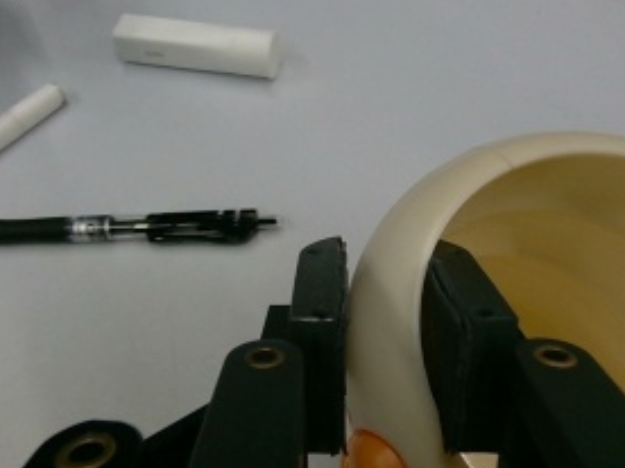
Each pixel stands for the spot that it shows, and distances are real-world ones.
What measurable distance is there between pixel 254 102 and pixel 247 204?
6.5cm

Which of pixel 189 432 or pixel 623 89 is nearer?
pixel 189 432

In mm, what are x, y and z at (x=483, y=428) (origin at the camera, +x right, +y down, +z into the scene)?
(25, 28, 68)

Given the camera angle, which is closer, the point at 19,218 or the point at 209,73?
the point at 19,218

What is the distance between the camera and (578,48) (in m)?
0.283

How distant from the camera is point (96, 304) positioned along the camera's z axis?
21.4 centimetres

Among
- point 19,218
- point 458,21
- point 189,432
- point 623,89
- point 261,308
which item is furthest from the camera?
point 458,21

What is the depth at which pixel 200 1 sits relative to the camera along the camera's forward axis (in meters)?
0.312

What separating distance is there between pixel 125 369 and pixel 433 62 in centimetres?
22.6

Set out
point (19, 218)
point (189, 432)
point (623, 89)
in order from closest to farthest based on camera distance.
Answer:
point (189, 432) < point (19, 218) < point (623, 89)

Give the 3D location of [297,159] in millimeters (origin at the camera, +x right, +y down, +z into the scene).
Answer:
(-7, -37, 249)

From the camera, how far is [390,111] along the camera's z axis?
0.263 m

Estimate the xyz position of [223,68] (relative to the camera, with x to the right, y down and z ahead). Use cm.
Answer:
(-4.8, -8.9, 27.0)

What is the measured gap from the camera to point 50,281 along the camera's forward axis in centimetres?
22.0

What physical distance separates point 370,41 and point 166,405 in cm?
22.4

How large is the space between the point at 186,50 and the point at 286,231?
0.382ft

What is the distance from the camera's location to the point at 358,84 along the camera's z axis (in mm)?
273

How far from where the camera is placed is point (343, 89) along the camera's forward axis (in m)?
0.272

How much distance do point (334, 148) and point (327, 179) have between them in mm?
20

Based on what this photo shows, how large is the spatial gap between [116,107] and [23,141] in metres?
0.049

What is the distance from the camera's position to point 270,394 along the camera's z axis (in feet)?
0.197

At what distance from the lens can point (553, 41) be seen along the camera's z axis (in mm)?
287

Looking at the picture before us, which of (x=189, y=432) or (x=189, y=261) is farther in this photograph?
(x=189, y=261)
